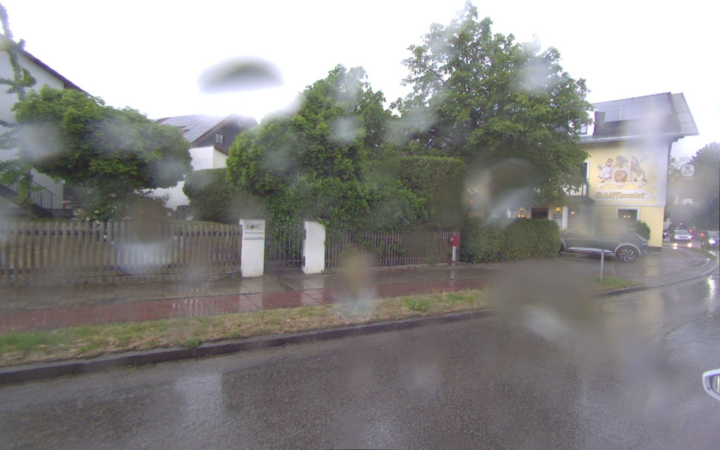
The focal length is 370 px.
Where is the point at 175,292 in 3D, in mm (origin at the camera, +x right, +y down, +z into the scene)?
(-3738, 1236, 7361)

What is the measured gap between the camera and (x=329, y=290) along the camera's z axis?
9438mm

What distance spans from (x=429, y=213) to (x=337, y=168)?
3.56 metres

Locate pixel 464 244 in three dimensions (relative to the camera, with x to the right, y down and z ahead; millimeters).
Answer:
(3613, 581, 13128)

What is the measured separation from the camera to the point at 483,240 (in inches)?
515

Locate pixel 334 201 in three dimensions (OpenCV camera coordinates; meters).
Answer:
(-0.73, -0.64, 9.42)

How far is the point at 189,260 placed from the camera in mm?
7685

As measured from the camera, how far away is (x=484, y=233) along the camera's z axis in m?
13.0

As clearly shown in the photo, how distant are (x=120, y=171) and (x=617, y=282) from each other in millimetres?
13706

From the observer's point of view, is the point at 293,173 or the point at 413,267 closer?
the point at 293,173

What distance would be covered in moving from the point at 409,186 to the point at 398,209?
4.54ft

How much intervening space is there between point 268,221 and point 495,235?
27.1ft

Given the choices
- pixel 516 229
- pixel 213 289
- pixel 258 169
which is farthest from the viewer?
pixel 516 229

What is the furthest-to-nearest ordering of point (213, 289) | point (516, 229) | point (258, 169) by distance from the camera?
point (516, 229) → point (258, 169) → point (213, 289)

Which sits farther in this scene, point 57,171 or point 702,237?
point 702,237

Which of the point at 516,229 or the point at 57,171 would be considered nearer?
the point at 57,171

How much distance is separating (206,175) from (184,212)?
4.73 metres

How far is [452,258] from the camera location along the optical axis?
1222 centimetres

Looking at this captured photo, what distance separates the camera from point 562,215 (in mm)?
24225

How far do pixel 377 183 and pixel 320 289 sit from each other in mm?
3620

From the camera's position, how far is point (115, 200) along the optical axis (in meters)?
10.5

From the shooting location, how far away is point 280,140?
8.78 m

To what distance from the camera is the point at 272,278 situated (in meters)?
8.03
